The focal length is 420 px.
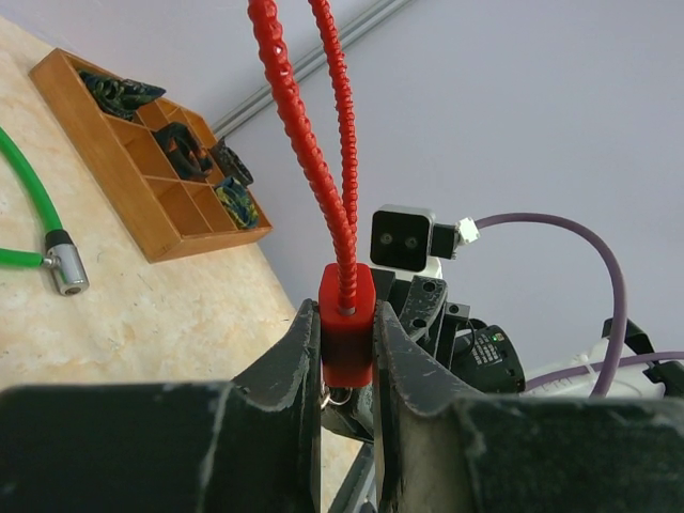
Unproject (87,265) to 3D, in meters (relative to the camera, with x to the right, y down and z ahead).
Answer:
(-0.244, 0.008, 0.388)

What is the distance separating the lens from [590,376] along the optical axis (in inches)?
14.19

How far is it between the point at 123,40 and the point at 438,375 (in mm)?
710

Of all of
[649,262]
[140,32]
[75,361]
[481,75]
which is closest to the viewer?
[75,361]

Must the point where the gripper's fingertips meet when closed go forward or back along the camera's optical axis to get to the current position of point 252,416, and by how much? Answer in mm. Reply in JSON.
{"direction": "back", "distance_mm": 106}

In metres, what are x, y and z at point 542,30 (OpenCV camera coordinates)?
(0.365, -0.425, 0.774)

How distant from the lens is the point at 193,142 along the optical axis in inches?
23.97

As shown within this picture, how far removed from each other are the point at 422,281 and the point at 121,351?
278mm

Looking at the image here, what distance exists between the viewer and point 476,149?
2.593ft

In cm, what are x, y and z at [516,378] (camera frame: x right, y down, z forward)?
(12.2, 8.8, 29.9)

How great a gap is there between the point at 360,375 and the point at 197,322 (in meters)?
0.402

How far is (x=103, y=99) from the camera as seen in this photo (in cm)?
48.2

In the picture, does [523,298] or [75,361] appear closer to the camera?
[75,361]

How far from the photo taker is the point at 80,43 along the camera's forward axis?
0.572 metres

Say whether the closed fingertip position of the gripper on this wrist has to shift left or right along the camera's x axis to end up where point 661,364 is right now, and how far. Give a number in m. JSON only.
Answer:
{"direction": "right", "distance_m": 0.271}

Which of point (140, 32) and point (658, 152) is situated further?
point (658, 152)

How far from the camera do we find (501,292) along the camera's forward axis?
76.6 cm

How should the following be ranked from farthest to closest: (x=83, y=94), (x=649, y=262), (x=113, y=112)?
(x=649, y=262)
(x=113, y=112)
(x=83, y=94)

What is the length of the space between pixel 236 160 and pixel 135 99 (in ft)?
0.853

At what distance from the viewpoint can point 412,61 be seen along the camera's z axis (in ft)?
2.712

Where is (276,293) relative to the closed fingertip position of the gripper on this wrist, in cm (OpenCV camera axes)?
(-13.1, 4.7, 61.5)

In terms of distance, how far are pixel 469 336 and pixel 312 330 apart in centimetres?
23.4

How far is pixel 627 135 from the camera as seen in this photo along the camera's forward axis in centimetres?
73.3

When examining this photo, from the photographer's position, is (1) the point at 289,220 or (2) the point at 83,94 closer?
(2) the point at 83,94

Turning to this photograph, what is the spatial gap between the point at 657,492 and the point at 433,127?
0.839m

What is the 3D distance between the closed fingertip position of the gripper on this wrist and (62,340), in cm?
28.5

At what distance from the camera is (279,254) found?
86.7 cm
